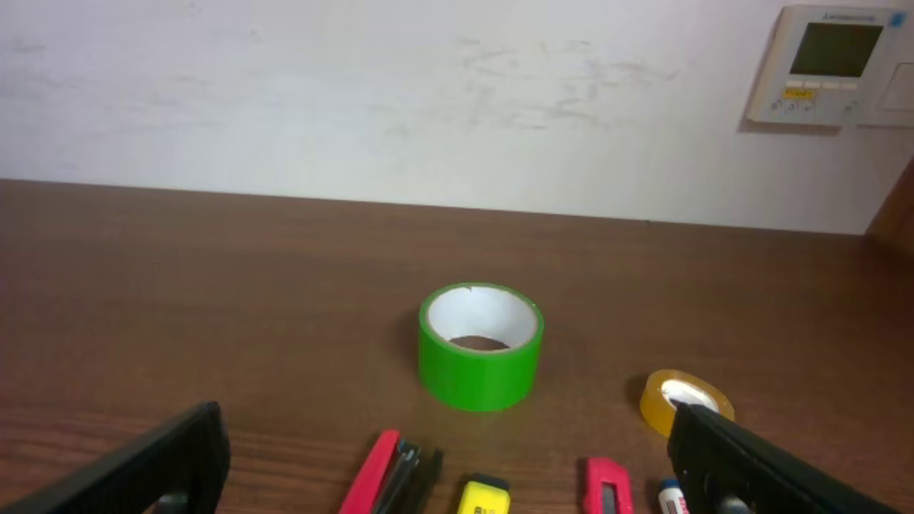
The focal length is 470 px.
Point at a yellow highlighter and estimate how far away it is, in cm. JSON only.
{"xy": [480, 484], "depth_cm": 25.6}
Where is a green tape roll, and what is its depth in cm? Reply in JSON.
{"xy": [477, 379], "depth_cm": 30.3}
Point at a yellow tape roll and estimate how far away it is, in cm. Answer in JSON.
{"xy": [674, 384], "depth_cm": 32.7}
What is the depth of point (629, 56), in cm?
53.6
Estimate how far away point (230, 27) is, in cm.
54.0
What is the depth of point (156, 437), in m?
0.074
